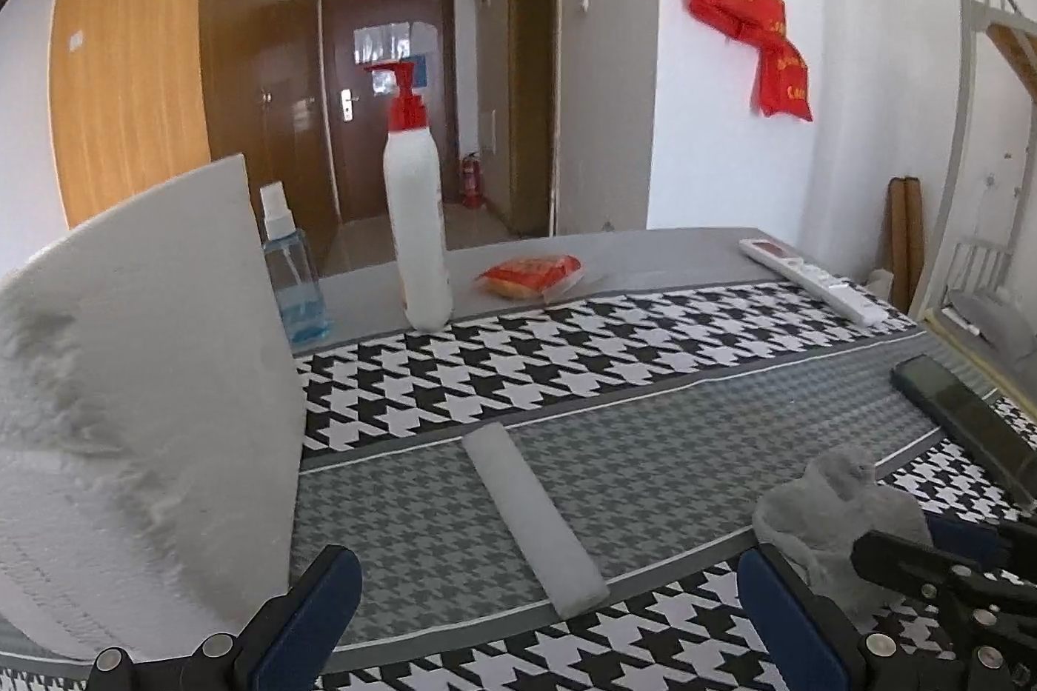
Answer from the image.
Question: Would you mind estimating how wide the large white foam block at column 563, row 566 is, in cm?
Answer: about 2.1 centimeters

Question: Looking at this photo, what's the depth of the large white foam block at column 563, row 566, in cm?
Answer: about 16.6 centimeters

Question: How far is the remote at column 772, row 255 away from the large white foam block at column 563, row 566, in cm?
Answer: about 40.6 centimeters

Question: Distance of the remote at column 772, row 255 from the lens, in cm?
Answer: about 41.6 centimeters

